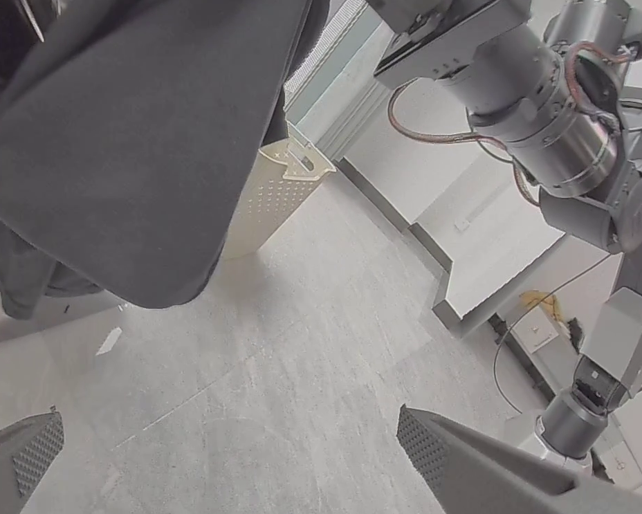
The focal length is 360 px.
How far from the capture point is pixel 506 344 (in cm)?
243.8

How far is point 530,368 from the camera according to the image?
2.383 meters

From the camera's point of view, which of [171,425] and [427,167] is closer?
[171,425]

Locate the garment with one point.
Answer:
[154, 79]

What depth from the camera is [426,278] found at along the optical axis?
228.9 cm

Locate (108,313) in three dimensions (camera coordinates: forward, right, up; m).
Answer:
(0.594, -0.392, -0.114)

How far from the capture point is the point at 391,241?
2.297 meters

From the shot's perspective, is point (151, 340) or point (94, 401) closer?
point (94, 401)

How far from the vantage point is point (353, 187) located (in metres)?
2.514

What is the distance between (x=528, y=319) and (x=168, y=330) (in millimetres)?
2310

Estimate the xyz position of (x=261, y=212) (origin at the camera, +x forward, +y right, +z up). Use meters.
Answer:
(0.875, -0.145, 0.109)

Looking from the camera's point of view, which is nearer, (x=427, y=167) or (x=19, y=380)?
(x=19, y=380)

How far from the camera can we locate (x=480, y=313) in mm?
1847

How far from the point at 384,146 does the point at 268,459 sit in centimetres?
213.6

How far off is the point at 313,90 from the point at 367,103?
1.073 feet

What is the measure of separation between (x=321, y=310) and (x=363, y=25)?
63.72 inches

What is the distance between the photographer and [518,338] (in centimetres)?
234.5

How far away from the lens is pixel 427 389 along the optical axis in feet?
4.329
